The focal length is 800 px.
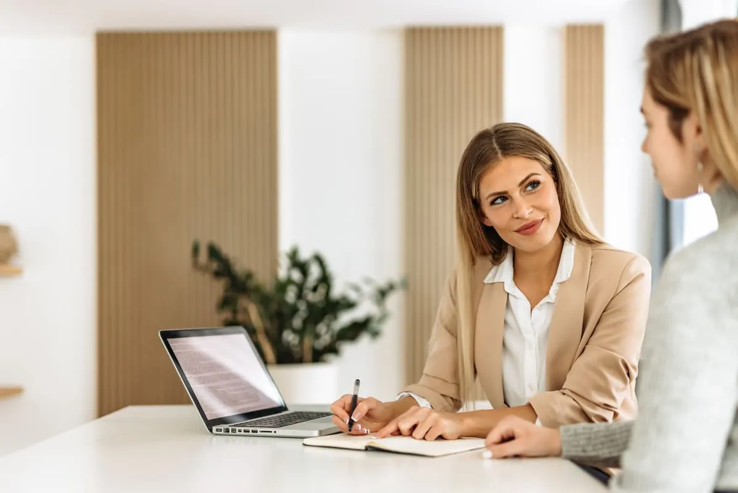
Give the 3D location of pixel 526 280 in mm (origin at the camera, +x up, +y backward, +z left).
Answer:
(-86, -2008, -396)

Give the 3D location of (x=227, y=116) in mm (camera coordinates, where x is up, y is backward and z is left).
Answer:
(841, -5191, 919)

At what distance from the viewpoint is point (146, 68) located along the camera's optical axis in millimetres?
5223

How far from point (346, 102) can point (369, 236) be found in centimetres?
89

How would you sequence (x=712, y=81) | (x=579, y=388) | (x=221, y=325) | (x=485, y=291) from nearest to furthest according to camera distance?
(x=712, y=81), (x=579, y=388), (x=485, y=291), (x=221, y=325)

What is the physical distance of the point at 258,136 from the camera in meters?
5.16

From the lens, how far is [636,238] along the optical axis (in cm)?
504

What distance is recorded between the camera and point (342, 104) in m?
5.23

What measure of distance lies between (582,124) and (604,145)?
0.62ft

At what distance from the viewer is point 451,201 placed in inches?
202

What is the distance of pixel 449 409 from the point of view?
2016mm

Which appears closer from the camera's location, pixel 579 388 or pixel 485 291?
pixel 579 388

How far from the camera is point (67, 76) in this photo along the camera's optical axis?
5.29 meters

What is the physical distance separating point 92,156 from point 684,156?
15.8 ft

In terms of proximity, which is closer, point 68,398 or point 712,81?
point 712,81

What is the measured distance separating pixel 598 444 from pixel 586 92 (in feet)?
13.3

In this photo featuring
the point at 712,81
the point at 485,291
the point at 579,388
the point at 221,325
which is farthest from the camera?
the point at 221,325

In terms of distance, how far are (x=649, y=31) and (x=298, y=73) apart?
7.46ft

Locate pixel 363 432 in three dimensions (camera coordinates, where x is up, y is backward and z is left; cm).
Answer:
(-39, -169, 1)

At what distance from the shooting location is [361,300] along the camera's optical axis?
5172 millimetres

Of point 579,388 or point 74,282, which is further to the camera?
point 74,282

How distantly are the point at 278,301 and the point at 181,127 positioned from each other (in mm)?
1430

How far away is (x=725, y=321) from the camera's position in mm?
928
